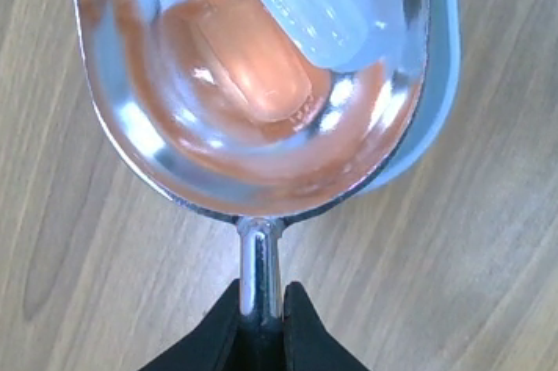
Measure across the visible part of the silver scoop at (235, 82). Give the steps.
Real size ≈ 5.6 cm
Edge pixels: (90, 82), (422, 82)
Apparent size = 422 − 90 = 332 px
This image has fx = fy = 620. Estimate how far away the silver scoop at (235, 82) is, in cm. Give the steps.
Distance from the camera = focal length × real size / apparent size = 620 × 5.6 / 332 = 10.5 cm
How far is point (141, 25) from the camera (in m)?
0.10
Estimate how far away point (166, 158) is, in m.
0.11
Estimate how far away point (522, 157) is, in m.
0.21
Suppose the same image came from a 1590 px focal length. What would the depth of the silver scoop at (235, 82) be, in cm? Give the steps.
Distance from the camera = focal length × real size / apparent size = 1590 × 5.6 / 332 = 26.8 cm
